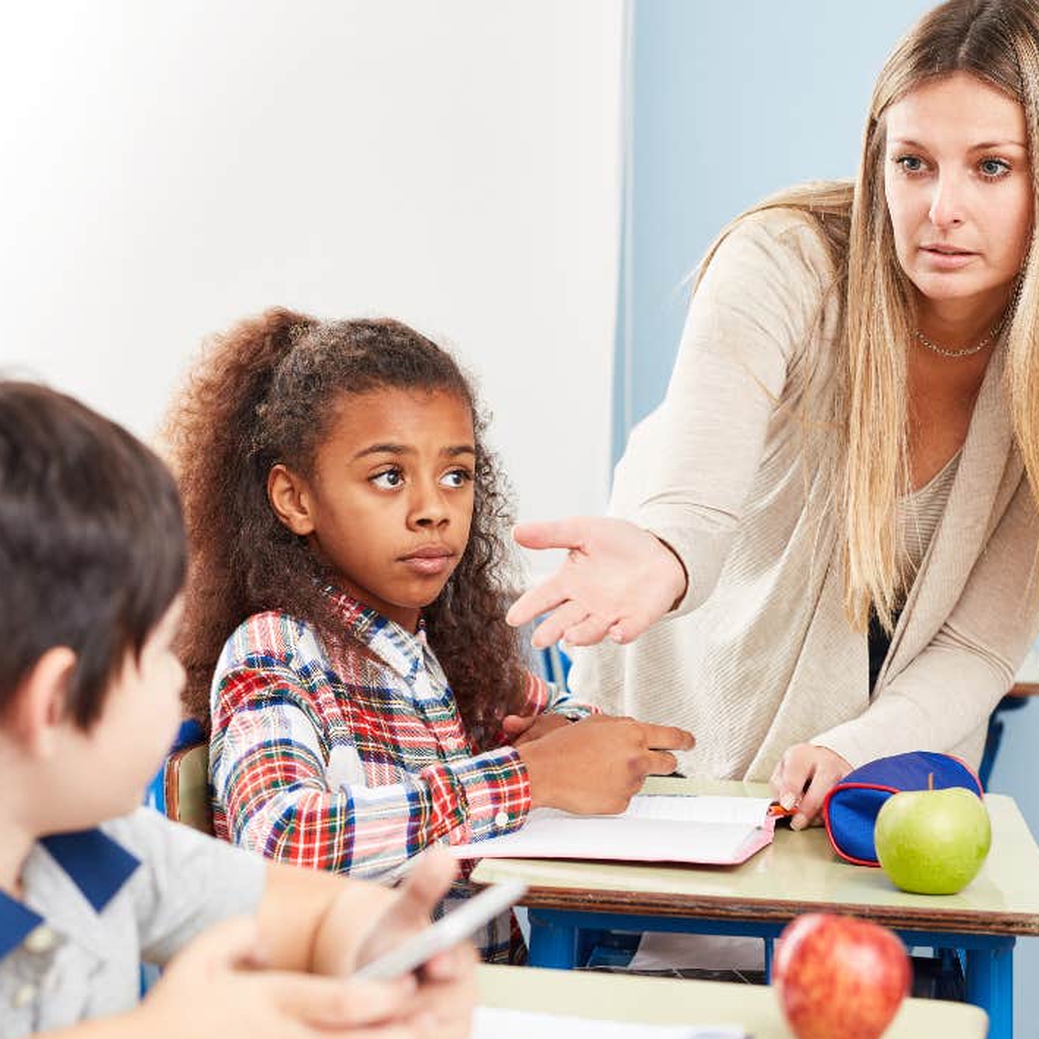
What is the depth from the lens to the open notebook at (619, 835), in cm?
150.4
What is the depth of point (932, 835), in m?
1.299
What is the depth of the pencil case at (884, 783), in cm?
145.2
